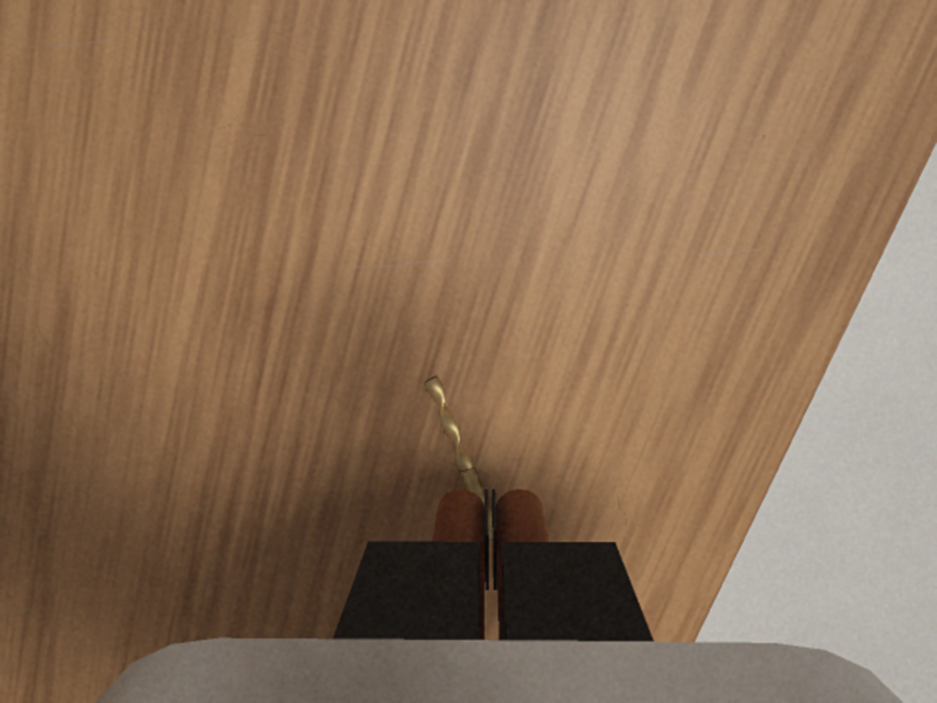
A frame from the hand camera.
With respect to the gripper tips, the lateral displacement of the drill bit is 1.2 cm to the left.
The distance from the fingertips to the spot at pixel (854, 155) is 15.4 cm.
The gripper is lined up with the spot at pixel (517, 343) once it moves 0.9 cm to the right and 3.3 cm up.
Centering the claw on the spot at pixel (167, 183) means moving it 10.3 cm to the left and 8.5 cm up.
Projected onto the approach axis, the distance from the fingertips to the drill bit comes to 4.7 cm.
